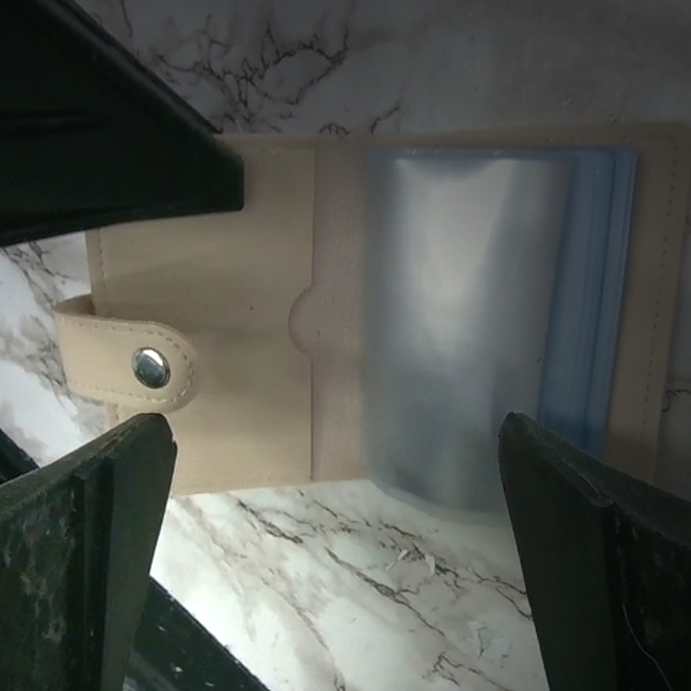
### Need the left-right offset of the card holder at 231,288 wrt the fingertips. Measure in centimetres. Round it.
left by 3

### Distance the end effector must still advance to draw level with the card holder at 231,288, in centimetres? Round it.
4

